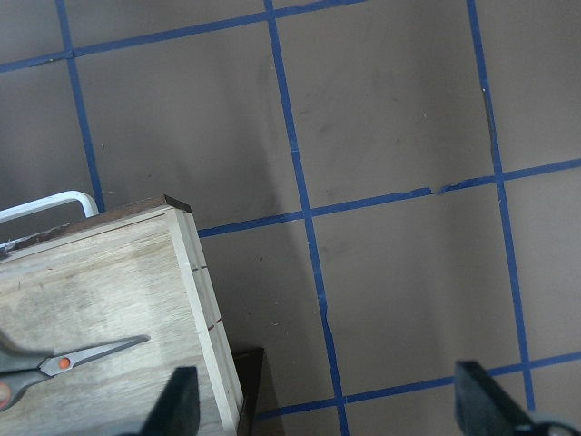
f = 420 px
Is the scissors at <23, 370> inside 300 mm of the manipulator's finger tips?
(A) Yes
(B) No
(B) No
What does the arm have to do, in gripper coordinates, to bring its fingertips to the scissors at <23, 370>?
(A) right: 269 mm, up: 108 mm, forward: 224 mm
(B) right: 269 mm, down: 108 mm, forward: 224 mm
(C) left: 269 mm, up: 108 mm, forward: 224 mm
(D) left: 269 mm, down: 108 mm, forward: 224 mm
(D) left: 269 mm, down: 108 mm, forward: 224 mm
